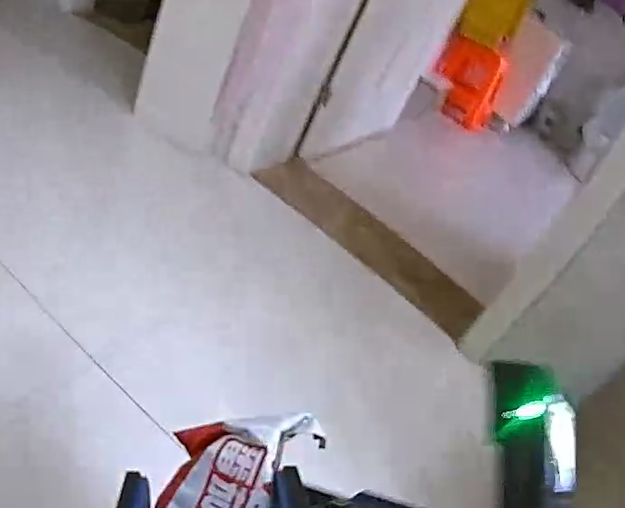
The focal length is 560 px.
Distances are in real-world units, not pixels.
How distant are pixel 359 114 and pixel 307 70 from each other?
0.597m

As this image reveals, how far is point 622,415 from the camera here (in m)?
1.222

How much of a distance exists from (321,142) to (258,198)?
52.0 centimetres

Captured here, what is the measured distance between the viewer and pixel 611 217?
4.234ft

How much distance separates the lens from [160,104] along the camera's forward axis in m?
1.736

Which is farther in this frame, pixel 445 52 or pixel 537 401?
pixel 445 52

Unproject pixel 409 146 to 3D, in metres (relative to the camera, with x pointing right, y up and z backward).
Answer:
(0.474, 0.523, -2.639)

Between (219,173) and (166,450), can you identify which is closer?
(166,450)

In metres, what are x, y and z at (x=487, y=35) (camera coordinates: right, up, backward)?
(1.106, 1.353, -3.124)

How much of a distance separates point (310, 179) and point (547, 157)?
111.07 inches

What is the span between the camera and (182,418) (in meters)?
1.003

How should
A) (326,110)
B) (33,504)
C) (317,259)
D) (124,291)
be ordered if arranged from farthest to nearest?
(326,110), (317,259), (124,291), (33,504)

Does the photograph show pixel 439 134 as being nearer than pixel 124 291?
No

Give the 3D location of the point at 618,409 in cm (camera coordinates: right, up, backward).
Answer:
(81.9, -35.7, -126.0)

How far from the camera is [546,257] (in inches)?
56.78

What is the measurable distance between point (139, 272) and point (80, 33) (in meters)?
1.554

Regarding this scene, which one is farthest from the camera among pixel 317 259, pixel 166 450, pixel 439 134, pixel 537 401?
pixel 439 134

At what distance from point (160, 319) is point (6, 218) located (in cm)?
46.7

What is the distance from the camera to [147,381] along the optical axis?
1.032 metres

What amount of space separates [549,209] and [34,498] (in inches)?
117.01

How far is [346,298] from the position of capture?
150.8 cm

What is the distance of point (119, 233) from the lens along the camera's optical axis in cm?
131.7

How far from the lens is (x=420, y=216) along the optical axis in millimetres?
2107
